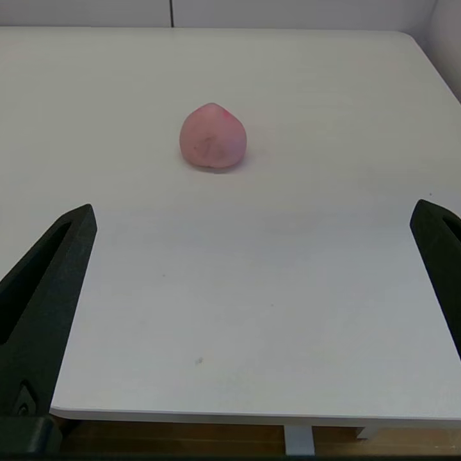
The peach at (212, 136) sits 15 inches from the camera.
